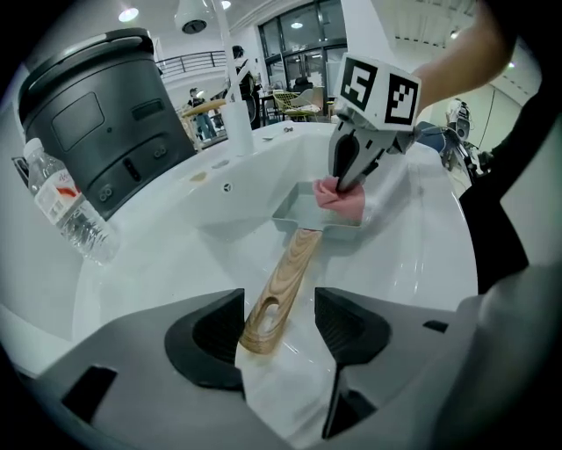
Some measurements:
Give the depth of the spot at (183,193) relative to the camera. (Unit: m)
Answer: 0.209 metres.
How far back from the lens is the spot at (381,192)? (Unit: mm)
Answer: 314 millimetres.
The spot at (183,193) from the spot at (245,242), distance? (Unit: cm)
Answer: 16.1 centimetres.
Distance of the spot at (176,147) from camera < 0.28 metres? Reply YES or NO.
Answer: NO.
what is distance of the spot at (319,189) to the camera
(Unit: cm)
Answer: 21.2 centimetres.
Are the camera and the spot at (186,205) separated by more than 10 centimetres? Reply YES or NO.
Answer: YES.
